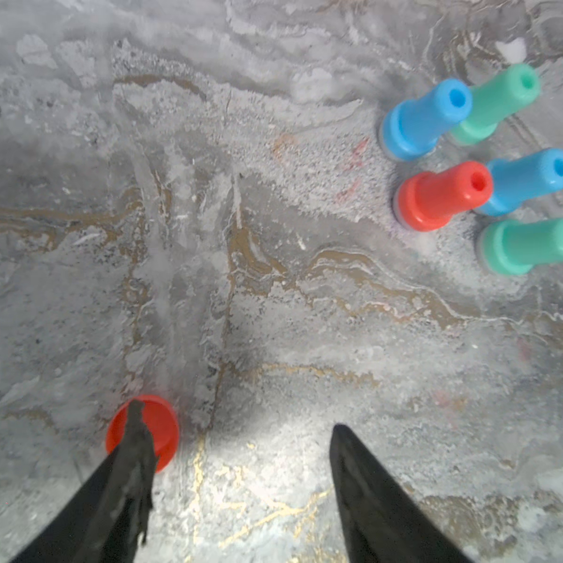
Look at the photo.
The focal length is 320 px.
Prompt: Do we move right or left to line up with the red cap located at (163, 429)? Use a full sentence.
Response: Relative to the end effector, the red cap located at (163, 429) falls on the left.

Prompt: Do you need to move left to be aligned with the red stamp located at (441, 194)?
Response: no

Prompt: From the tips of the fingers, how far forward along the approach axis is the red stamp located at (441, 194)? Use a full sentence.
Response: Measured along the approach axis, the fingertips are short of the red stamp located at (441, 194) by 6.9 centimeters.

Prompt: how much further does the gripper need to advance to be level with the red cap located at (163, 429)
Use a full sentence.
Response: Along the tool axis, the red cap located at (163, 429) sits beyond the tool tip by 1.7 centimeters.

